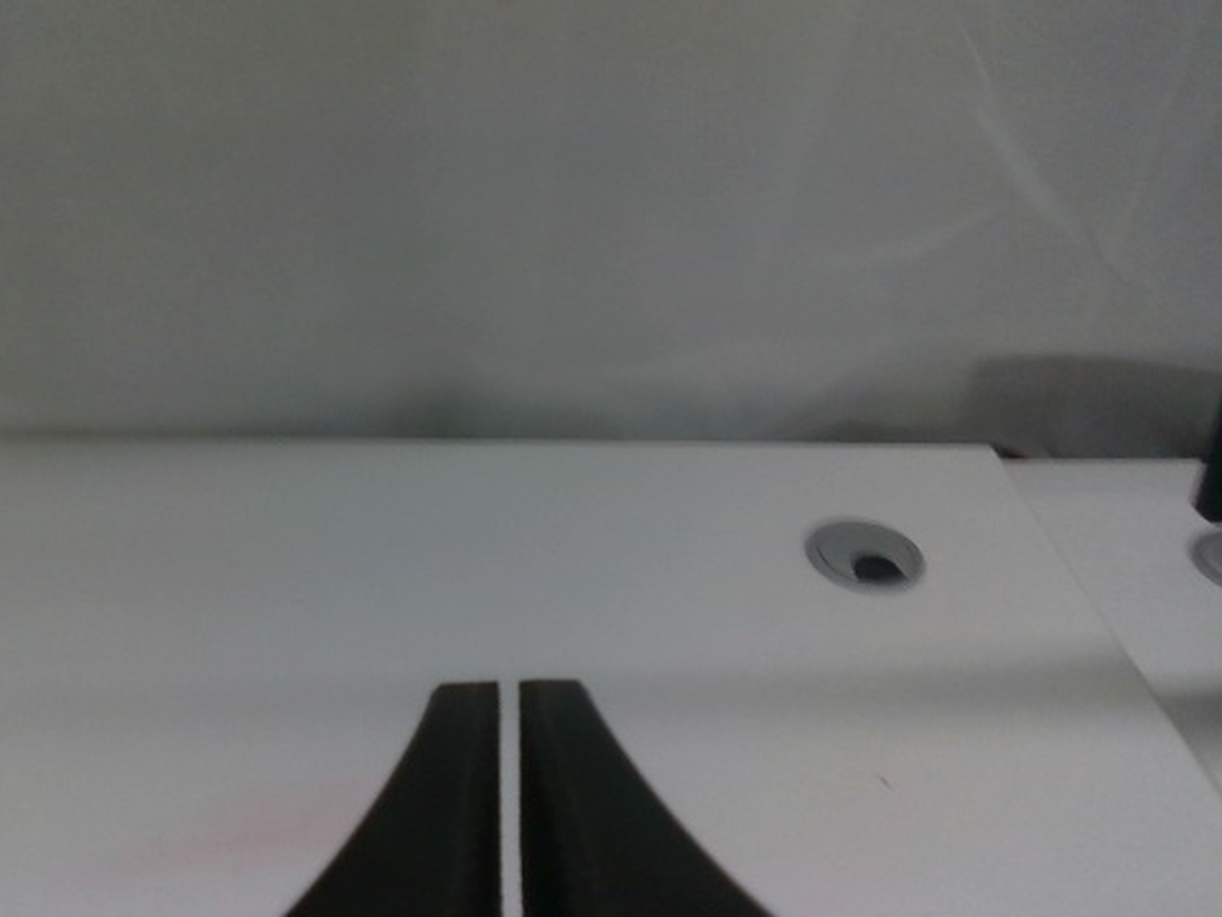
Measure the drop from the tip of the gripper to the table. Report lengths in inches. 10.5
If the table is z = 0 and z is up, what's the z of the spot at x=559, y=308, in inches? 2.8
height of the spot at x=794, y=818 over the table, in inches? 0.0
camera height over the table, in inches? 14.1
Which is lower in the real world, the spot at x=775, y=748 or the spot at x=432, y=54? spot at x=775, y=748
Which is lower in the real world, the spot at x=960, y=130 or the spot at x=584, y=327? spot at x=584, y=327
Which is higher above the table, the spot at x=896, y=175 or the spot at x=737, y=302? spot at x=896, y=175
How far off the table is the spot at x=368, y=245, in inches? 4.4
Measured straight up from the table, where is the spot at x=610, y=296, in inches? 3.0
